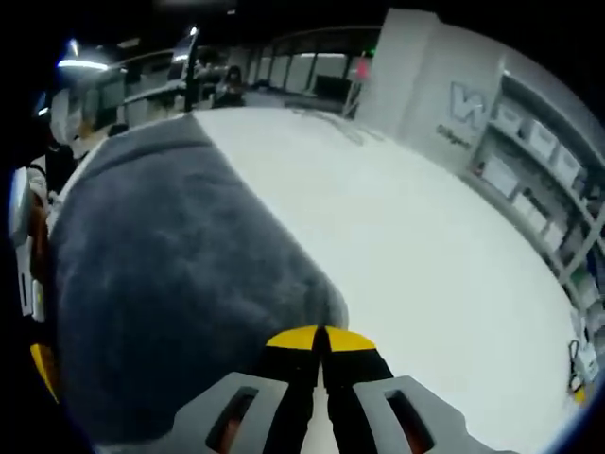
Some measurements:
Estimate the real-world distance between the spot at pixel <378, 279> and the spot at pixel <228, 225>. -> 15.1 cm
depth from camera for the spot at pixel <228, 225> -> 18.0 cm
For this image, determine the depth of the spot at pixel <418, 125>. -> 206.3 cm
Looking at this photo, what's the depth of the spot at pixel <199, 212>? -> 18.4 cm
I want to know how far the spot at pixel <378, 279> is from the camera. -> 17.8 cm
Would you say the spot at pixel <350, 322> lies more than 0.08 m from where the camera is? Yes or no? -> yes
